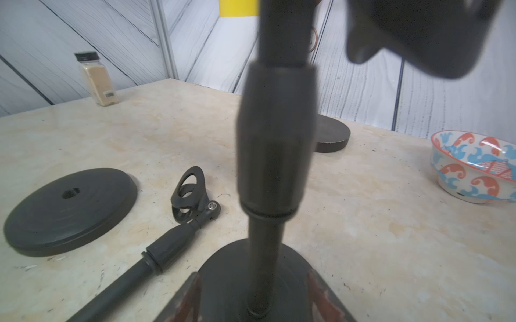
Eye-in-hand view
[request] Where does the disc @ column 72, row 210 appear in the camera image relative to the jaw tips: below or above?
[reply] above
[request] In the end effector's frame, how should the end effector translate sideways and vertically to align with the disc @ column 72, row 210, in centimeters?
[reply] 19.0 cm to the left, then 2.9 cm down
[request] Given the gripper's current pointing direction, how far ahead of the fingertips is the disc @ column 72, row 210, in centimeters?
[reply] 8.6 cm
